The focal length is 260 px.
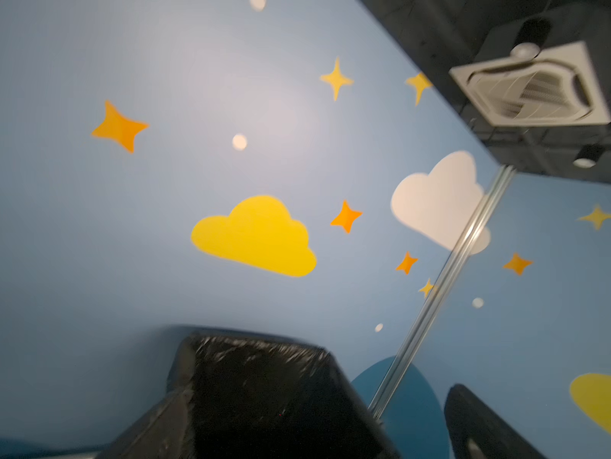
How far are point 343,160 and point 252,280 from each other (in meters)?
0.27

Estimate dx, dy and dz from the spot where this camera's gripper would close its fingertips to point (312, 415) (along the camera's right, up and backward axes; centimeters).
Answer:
(1.1, -27.7, -38.0)

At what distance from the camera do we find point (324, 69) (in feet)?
1.39

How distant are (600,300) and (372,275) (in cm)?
46.5

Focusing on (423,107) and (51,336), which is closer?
(51,336)

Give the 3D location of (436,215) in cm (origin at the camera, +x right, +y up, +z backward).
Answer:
(34.4, 3.0, -66.3)

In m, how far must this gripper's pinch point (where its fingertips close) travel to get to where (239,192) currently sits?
0.37

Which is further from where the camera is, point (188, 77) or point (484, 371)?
point (484, 371)

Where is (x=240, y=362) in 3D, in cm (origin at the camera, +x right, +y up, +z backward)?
(-11.5, -22.0, -44.2)

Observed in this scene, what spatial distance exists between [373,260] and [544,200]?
0.46 metres

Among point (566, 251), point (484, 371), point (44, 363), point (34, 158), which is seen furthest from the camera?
point (484, 371)

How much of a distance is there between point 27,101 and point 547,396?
0.98 metres

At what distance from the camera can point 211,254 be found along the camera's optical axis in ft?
1.43

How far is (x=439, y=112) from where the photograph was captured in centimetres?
56.0

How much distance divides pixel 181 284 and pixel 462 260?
2.412ft

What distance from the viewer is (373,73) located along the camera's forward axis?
0.47 metres

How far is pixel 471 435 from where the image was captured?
0.234 feet

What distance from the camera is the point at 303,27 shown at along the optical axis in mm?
393

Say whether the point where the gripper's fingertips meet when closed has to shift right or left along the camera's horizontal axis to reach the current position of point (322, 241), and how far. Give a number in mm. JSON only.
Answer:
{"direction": "right", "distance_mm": 34}

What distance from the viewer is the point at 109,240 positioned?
14.42 inches

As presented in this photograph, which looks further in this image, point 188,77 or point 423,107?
point 423,107

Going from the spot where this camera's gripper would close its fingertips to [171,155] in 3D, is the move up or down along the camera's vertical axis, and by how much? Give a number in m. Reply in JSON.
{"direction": "up", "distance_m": 0.152}

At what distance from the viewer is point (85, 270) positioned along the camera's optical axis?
366 mm

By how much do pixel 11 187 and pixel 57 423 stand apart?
370 mm

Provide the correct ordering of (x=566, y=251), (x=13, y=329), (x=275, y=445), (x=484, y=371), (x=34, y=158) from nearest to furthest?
(x=34, y=158)
(x=13, y=329)
(x=275, y=445)
(x=566, y=251)
(x=484, y=371)

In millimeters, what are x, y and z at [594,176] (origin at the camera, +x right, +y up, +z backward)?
(589, 101, -513)

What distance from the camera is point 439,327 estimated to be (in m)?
0.74
